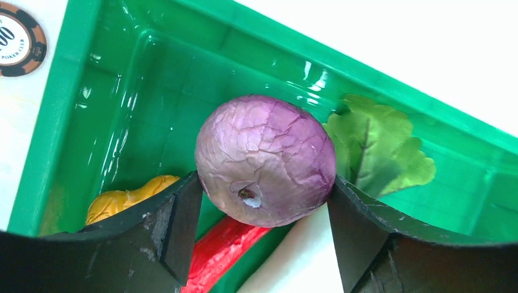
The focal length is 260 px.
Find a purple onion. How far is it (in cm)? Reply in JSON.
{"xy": [266, 155], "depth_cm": 11.2}
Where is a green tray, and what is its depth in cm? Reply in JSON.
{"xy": [58, 104], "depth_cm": 10.9}
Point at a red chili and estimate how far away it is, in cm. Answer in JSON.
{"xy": [223, 244], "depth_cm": 17.0}
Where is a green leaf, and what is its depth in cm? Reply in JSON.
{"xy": [379, 146], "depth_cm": 18.9}
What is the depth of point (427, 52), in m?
0.224
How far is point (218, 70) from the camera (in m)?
0.178
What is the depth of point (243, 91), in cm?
18.5
